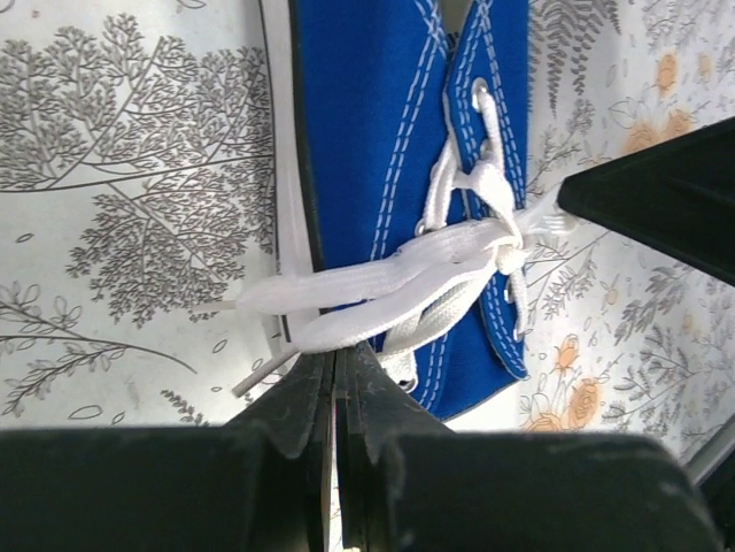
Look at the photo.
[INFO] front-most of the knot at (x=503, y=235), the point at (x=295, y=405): point at (x=295, y=405)
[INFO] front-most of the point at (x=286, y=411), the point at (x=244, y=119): point at (x=286, y=411)
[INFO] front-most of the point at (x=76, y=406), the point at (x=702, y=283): point at (x=76, y=406)
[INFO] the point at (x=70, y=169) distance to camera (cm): 13
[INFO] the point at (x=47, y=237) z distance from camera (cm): 13
